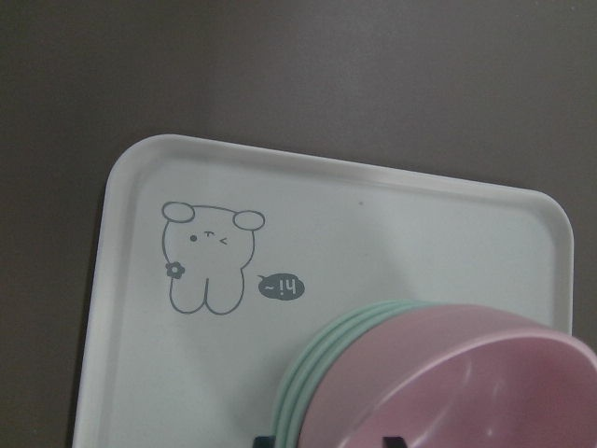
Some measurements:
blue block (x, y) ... blue block not visible
pink bowl pixel ... (x=467, y=383)
